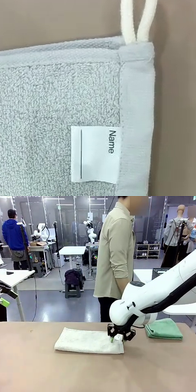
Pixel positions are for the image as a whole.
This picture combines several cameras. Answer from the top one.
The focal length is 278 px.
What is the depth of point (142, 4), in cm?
13.1
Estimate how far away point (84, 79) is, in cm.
14.3
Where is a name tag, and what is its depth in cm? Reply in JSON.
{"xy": [95, 152], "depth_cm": 14.7}
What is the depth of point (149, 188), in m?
0.155
